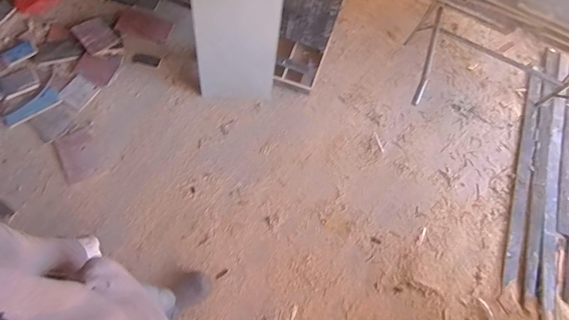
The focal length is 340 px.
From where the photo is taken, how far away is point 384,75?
2.045 meters

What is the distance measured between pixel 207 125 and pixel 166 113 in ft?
0.717

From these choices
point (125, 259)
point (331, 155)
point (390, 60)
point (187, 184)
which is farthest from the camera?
point (390, 60)

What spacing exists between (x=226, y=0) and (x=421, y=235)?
4.636ft

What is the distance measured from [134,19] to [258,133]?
1.078 m

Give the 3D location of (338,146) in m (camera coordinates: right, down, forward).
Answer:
(0.285, -0.069, 1.832)

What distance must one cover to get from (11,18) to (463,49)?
259.0 cm

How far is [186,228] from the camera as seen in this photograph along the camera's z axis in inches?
61.64

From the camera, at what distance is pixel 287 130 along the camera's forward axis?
1828mm

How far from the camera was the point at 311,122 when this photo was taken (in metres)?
1.863

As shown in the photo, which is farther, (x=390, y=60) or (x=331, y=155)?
(x=390, y=60)

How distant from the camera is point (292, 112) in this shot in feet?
6.111

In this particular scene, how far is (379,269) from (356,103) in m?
0.882

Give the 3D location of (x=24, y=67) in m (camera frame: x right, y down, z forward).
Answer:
(-1.317, -0.468, 1.682)

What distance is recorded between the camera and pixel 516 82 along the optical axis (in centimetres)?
212.8

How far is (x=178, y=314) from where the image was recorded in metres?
1.373

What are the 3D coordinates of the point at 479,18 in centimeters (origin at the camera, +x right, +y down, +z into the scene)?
(83.3, -60.4, 149.3)

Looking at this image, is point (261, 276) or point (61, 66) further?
point (61, 66)

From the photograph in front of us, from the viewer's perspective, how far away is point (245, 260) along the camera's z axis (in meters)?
1.548

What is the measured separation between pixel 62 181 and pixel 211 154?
26.85 inches

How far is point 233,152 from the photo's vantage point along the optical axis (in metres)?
1.735

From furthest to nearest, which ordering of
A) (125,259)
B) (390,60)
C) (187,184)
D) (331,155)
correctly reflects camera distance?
(390,60), (331,155), (187,184), (125,259)

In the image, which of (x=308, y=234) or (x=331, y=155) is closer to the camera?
(x=308, y=234)
